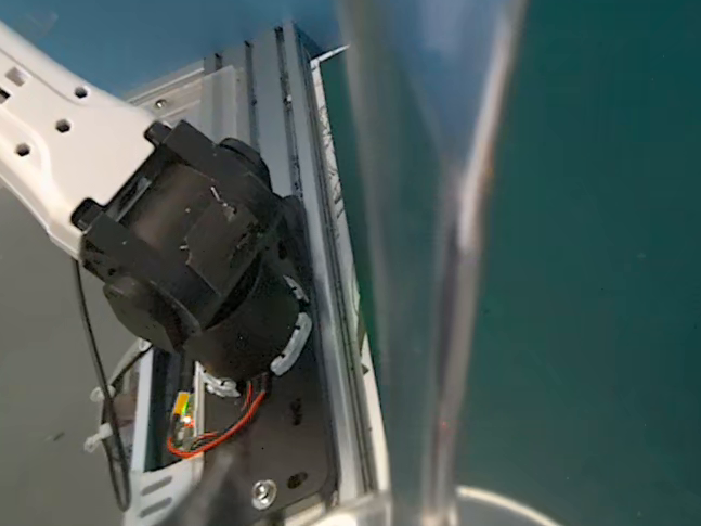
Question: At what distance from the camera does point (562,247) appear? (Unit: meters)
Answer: 0.435 meters

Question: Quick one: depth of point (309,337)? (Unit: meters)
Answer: 0.467 meters

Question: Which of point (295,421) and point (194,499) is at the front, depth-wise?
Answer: Point (194,499)

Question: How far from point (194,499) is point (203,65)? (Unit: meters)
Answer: 0.645 meters

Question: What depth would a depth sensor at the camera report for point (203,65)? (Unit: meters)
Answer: 0.698 meters

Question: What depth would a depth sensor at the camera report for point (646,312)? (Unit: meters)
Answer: 0.391 meters

